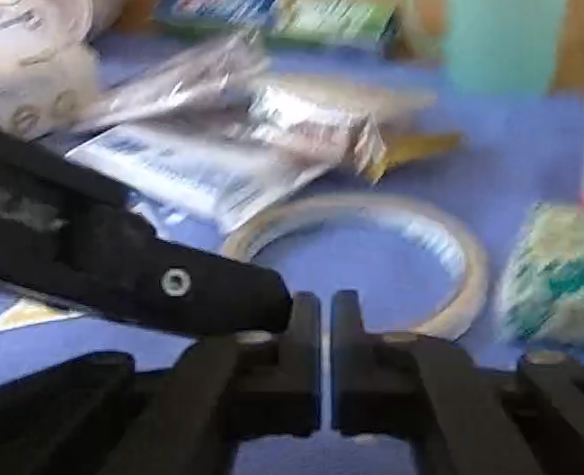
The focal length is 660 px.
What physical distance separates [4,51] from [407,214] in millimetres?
219

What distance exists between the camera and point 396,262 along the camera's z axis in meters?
0.244

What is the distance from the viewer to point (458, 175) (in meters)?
0.298

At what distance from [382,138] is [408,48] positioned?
203 mm

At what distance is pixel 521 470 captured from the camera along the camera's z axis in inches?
2.48

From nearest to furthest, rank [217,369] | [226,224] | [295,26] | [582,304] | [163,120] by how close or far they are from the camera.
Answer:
[217,369], [582,304], [226,224], [163,120], [295,26]

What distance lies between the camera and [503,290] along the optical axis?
20.9 cm

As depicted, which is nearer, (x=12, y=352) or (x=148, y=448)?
(x=148, y=448)

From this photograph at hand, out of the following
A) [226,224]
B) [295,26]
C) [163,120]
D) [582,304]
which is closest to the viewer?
[582,304]

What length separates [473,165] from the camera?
30.8 centimetres

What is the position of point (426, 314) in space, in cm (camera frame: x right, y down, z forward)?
(4.3, 2.5, 21.5)

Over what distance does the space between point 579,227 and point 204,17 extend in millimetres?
367

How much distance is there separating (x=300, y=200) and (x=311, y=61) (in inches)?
8.16

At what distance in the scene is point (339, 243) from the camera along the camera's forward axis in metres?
0.256

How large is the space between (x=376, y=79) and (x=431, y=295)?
0.230m

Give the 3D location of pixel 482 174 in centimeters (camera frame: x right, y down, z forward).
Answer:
(8.8, -2.8, 30.0)

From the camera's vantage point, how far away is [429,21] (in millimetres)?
415

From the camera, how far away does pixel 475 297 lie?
0.707 ft

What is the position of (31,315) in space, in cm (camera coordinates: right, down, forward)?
(-9.0, 2.9, 22.1)

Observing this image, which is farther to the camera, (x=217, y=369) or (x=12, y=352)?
(x=12, y=352)

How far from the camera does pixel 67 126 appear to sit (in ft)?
1.132

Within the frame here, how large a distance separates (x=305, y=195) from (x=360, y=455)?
0.430 ft
